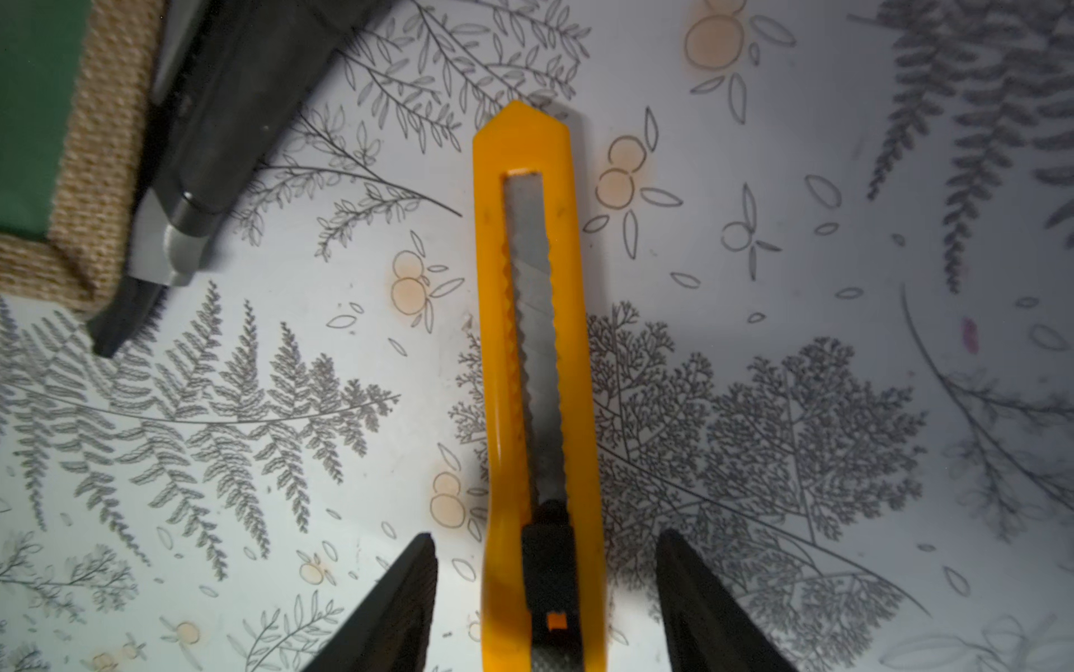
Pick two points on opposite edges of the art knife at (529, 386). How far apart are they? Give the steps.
True span: about 2.6 cm
Opposite edges: (484, 387), (590, 386)
Span in pixels = sqrt((590 - 484)^2 + (387 - 386)^2) = 106 px
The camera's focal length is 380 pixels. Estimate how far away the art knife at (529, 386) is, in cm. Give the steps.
Distance from the camera = focal length * true span / span in pixels = 380 * 2.6 / 106 = 9.3 cm
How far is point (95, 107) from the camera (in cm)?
8.7
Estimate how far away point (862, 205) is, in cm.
8.7
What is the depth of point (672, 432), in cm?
10.0
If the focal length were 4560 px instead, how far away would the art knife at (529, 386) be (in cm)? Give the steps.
Distance from the camera = focal length * true span / span in pixels = 4560 * 2.6 / 106 = 111.8 cm
